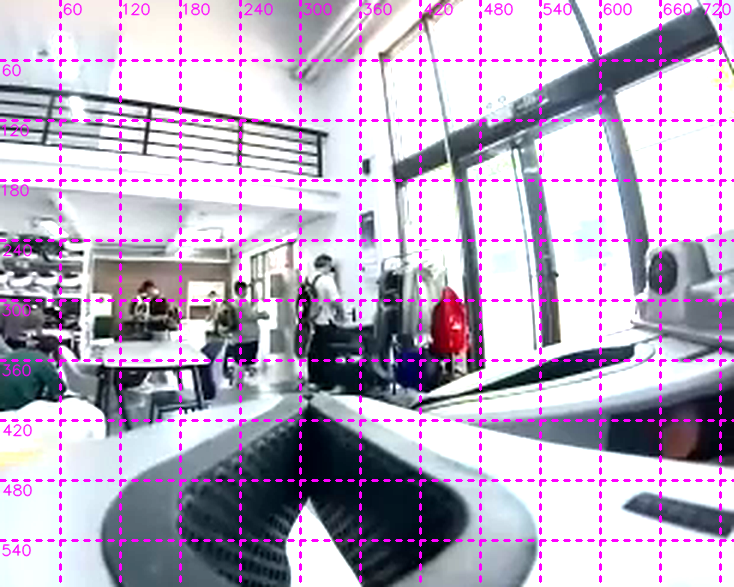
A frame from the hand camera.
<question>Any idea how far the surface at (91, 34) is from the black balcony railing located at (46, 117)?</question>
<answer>1.45 m</answer>
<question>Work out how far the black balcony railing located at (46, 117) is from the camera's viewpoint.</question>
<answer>2.82 m</answer>
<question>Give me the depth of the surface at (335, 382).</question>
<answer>3.65 m</answer>
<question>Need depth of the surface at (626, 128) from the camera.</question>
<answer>2.25 m</answer>
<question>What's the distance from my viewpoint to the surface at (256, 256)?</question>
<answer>6.44 m</answer>
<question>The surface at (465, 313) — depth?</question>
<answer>3.37 m</answer>
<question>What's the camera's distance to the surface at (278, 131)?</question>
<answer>4.58 m</answer>
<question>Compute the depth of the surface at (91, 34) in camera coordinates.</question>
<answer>3.07 m</answer>
